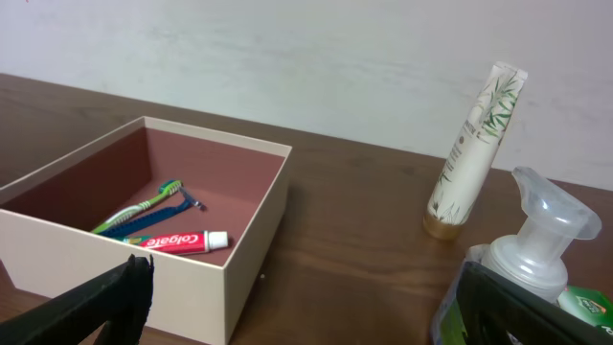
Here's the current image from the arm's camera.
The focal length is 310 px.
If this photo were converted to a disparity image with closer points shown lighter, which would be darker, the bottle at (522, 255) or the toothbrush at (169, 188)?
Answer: the toothbrush
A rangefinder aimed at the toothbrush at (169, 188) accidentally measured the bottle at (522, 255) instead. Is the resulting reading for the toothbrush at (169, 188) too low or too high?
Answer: too low
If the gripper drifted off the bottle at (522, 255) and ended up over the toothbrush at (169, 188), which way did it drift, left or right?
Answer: left
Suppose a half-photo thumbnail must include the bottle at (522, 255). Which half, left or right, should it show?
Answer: right
